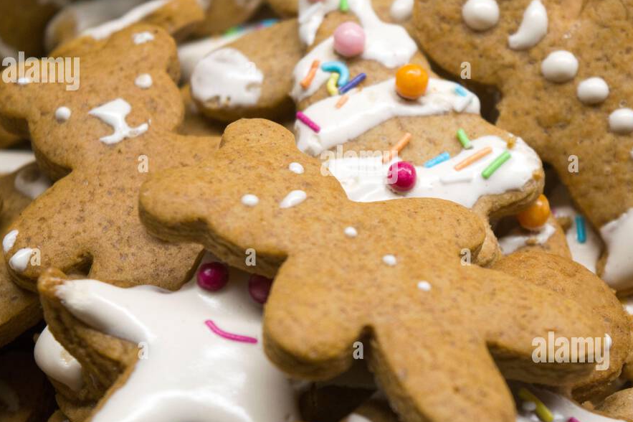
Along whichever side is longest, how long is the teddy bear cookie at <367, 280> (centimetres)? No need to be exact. I make the teddy bear cookie at <367, 280> about 7cm.
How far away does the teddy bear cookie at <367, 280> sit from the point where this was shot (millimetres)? Looks like 218mm.
